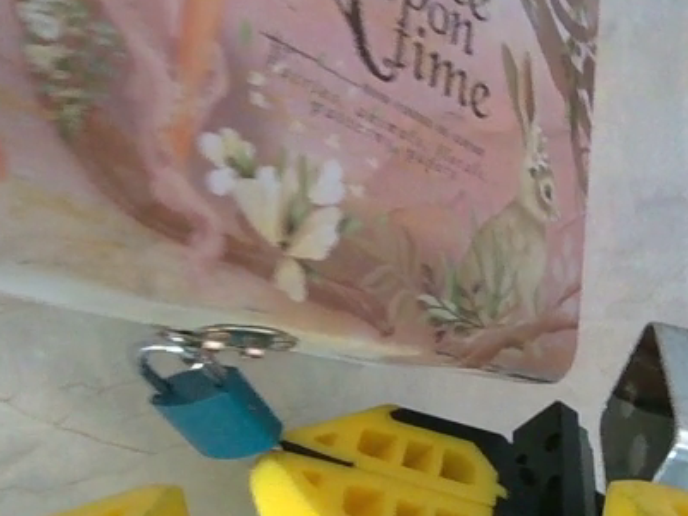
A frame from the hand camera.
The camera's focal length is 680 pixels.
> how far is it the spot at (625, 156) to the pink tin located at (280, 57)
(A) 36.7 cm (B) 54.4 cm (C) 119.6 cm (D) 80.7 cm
(A)
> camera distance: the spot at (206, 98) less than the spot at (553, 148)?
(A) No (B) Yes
(B)
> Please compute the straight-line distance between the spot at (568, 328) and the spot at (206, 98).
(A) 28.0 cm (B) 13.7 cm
(B)
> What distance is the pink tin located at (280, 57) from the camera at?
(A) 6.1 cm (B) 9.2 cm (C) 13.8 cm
(C)
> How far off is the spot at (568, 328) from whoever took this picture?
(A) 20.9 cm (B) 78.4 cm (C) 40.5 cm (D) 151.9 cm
(A)
